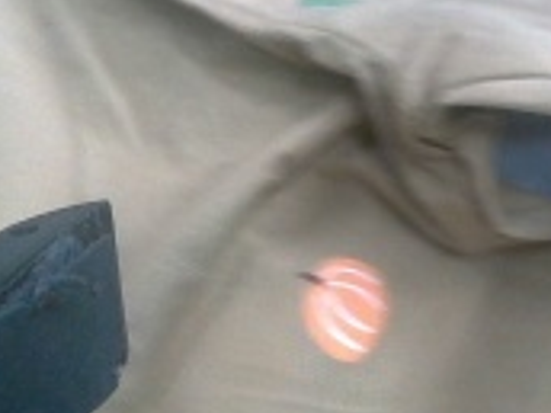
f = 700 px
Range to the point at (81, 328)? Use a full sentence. From the viewpoint of this photo, the point at (81, 328) is 8.0 cm away.
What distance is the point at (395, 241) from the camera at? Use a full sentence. Seen from the camera, the point at (395, 241) lies at a depth of 19.7 cm.
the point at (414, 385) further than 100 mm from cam Yes
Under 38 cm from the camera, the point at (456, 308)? Yes
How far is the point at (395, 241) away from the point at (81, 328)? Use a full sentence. The distance separating the point at (395, 241) and the point at (81, 328) is roughly 12.9 cm.
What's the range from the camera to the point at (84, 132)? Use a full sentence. Along the camera's viewing axis, the point at (84, 132) is 21.1 cm out.
